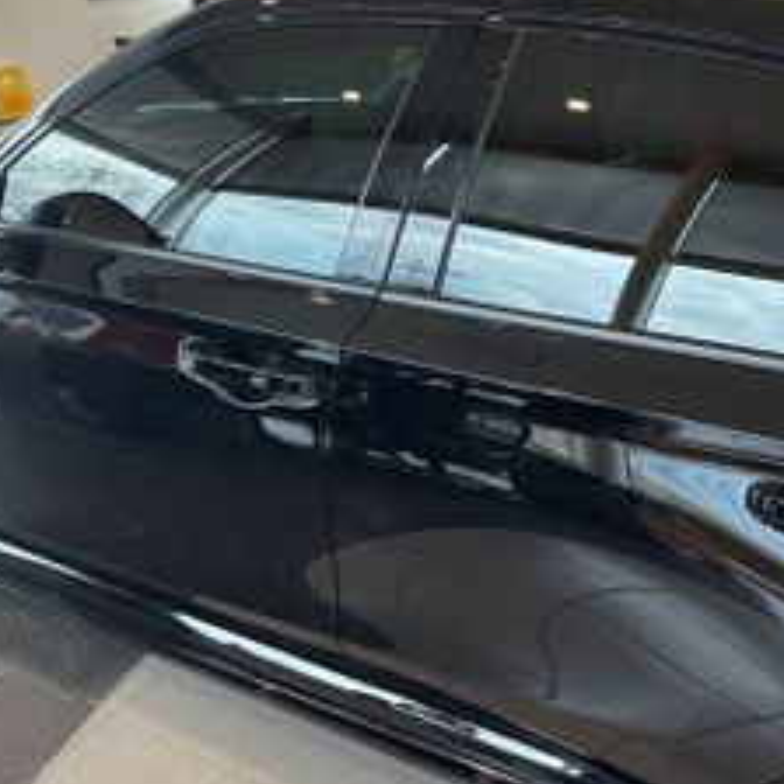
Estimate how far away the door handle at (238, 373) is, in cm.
164.4
